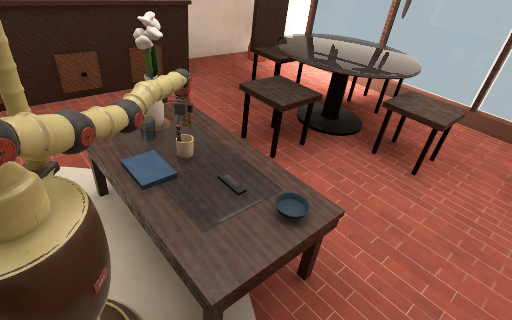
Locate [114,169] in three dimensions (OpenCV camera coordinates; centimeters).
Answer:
(-66.2, 4.4, 143.3)

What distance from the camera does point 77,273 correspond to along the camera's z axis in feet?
2.22

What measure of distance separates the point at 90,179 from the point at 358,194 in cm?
190.6

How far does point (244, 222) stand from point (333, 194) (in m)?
1.18

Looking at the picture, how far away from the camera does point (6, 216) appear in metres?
0.58

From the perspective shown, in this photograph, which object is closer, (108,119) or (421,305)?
(108,119)

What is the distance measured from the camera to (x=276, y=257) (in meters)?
1.11

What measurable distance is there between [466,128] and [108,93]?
3995 mm

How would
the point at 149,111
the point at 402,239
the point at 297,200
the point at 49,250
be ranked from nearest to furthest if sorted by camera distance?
the point at 49,250
the point at 297,200
the point at 149,111
the point at 402,239

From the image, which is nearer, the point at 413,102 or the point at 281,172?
the point at 281,172

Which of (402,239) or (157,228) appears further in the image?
(402,239)

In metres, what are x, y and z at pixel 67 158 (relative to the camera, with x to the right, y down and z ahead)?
(-1.393, -0.011, 2.262)

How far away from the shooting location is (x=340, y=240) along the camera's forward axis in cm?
188.1

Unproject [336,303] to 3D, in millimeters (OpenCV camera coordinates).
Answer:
(402, 717, 1530)

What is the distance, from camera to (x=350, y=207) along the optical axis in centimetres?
214.6

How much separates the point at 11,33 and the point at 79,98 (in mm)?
747

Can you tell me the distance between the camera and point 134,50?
321.1cm

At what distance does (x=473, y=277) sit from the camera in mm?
1755

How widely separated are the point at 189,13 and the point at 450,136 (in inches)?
141.61

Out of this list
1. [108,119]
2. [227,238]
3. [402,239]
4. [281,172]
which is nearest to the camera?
[108,119]

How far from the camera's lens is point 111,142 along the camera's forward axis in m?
1.61

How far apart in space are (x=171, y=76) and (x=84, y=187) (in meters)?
1.24

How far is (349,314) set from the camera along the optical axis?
1.49 m
